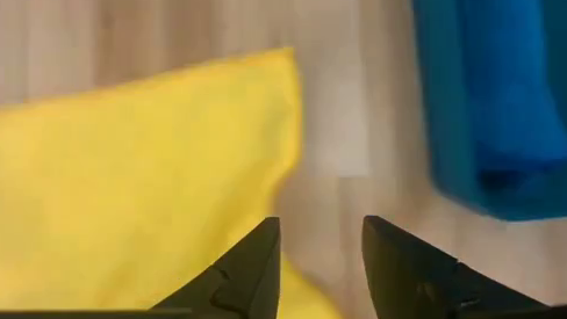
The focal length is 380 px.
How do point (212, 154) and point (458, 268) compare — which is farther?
point (212, 154)

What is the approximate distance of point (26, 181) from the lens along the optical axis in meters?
0.24

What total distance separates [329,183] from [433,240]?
2.94 inches

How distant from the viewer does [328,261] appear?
235 millimetres

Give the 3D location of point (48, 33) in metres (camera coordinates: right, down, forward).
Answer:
(-0.153, -0.082, 0.247)

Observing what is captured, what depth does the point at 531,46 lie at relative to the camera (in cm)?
20.7

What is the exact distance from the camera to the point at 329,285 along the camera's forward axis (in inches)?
9.19

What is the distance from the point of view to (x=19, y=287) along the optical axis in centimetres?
23.2

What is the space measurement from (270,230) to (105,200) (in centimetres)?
18.0

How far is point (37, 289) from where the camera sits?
23.2cm

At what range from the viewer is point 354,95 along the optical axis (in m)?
0.24

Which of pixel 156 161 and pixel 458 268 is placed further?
pixel 156 161

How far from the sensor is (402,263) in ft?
0.25

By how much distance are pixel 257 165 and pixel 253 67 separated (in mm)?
63

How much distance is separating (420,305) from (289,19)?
0.708 ft

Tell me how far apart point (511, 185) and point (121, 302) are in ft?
0.78

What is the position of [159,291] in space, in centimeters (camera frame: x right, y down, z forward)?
(-7.6, 8.2, 23.2)

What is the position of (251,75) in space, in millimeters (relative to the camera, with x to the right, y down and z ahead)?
(-20, -54, 245)

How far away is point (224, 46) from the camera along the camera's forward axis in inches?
9.73

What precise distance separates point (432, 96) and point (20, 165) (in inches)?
10.28
